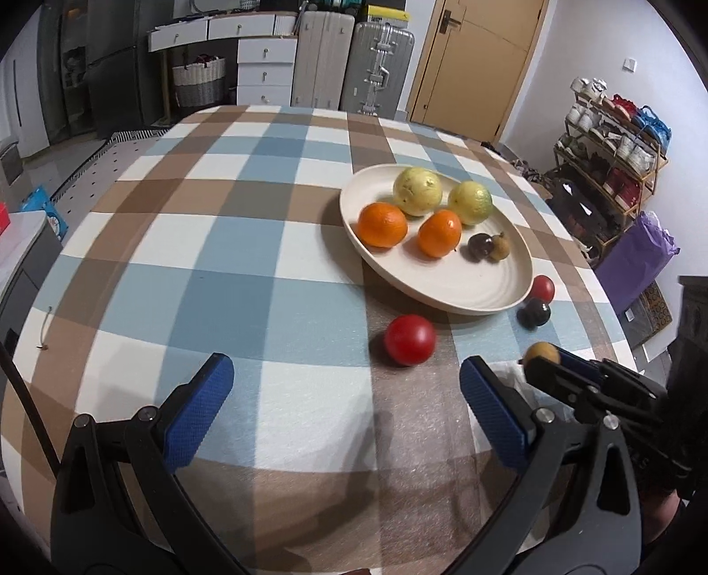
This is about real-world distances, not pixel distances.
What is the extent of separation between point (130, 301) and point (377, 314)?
0.609 ft

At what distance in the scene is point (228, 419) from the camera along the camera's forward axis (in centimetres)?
12.6

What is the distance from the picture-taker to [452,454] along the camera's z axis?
5.17 inches

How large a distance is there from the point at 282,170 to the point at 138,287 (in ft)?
0.663

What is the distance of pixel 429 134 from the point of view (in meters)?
0.488

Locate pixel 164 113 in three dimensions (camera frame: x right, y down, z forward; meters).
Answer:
(-1.319, -1.188, 1.375)

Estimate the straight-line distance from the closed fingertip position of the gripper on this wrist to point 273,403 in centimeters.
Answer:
5.6

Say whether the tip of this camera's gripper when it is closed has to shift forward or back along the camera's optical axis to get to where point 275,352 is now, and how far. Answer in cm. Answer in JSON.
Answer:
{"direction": "forward", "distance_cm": 2.8}

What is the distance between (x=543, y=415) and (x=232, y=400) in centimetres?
14.9

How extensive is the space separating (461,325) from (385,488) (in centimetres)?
13.2

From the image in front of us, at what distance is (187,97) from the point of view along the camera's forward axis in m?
1.222

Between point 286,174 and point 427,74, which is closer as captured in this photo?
point 286,174

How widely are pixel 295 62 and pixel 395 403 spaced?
1.711 m

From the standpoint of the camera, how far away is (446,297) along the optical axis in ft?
0.677

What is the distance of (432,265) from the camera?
0.228 m

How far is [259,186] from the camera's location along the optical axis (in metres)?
0.265

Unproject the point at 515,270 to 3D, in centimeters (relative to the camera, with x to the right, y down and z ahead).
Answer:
(16.9, -0.6, 23.6)

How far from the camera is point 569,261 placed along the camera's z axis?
11.82 inches

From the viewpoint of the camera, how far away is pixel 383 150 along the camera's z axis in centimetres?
37.9

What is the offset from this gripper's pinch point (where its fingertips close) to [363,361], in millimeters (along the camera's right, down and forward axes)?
(11, 18, 35)

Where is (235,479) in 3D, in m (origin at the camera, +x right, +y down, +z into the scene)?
(-0.058, 0.107, 0.105)

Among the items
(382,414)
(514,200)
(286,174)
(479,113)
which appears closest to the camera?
(382,414)

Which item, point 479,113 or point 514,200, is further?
point 479,113

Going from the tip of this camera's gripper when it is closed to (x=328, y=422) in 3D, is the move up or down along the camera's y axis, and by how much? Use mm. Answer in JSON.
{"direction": "down", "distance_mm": 47}

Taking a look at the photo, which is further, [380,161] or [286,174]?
[380,161]

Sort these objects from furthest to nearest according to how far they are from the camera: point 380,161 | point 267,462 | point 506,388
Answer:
point 380,161 → point 267,462 → point 506,388

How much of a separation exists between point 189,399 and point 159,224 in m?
0.202
